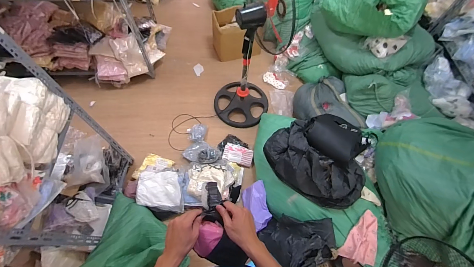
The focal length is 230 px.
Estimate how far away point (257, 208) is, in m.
1.440
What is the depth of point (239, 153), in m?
1.723
